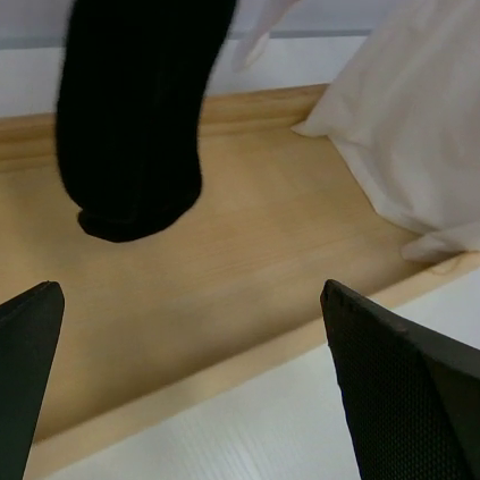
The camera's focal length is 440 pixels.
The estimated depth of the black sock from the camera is 6.6 inches.
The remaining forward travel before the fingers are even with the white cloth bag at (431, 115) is 9.7 inches.
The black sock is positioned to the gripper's left.
